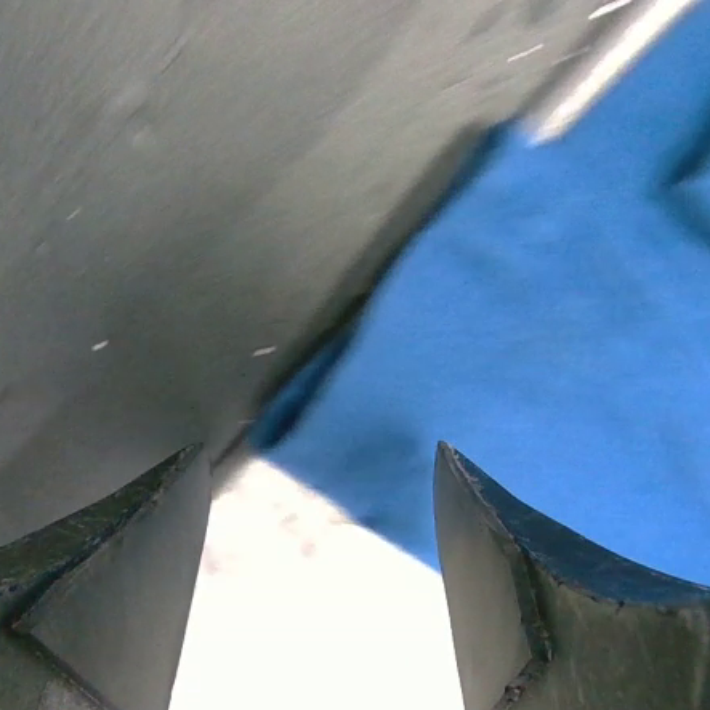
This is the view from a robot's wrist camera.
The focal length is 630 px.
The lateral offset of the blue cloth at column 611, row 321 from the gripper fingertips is 7.5 cm to the right.
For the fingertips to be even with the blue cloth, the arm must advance 3.5 cm.
